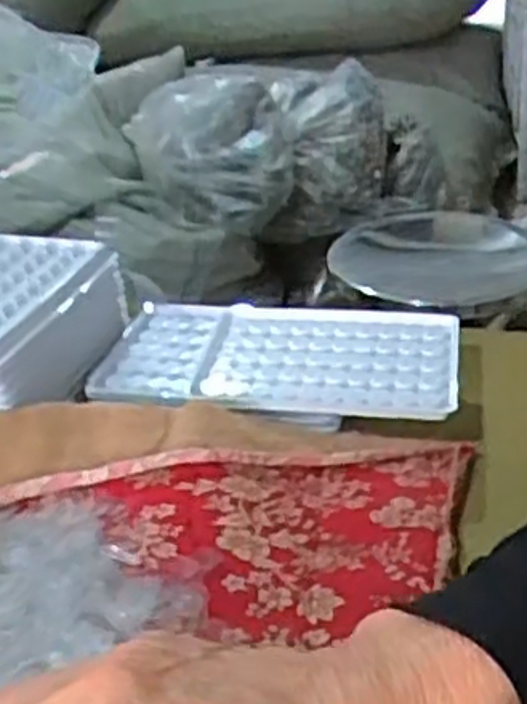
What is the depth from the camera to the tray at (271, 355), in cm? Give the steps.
Edges: (102, 359), (459, 376)
Actual span parallel to the image plane ≈ 18.6 cm
Span in the image = √((459 − 102)² + (376 − 359)²) = 357 px
Focal length ≈ 980 px
Depth = focal length × actual span / span in the image = 980 × 18.6 / 357 = 51.1 cm
